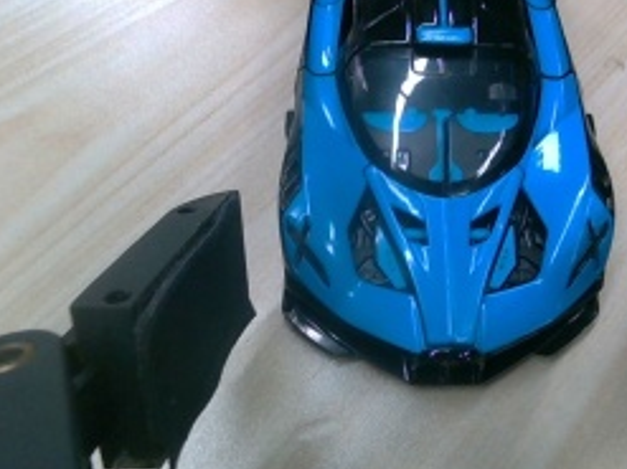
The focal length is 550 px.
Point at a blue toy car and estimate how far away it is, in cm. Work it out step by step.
Pixel: (448, 206)
Edges: (288, 133), (592, 133)
Span in the image = 592 - 288 = 304 px
Physical span: about 6.7 cm
Distance from the camera = focal length * physical span / span in the image = 550 * 6.7 / 304 = 12.1 cm
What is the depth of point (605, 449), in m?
0.110
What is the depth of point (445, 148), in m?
0.116
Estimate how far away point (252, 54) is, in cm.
15.8
